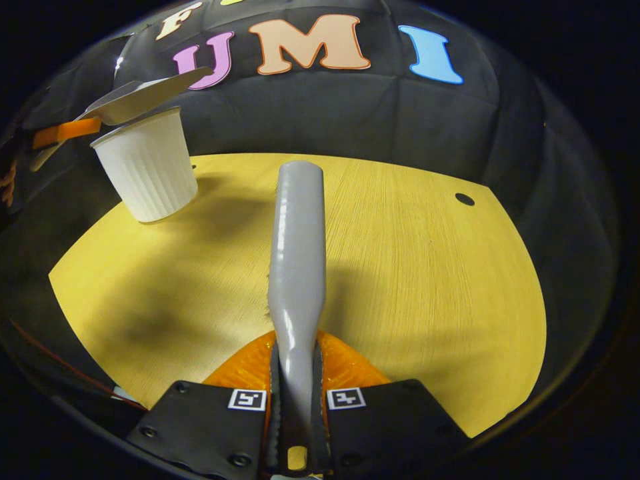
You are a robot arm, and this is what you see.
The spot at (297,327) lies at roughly 10 centimetres from the camera.
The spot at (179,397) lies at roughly 5 centimetres from the camera.
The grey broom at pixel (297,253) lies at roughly 12 centimetres from the camera.
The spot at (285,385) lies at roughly 9 centimetres from the camera.
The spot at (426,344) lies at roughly 18 centimetres from the camera.
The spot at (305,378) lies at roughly 9 centimetres from the camera.
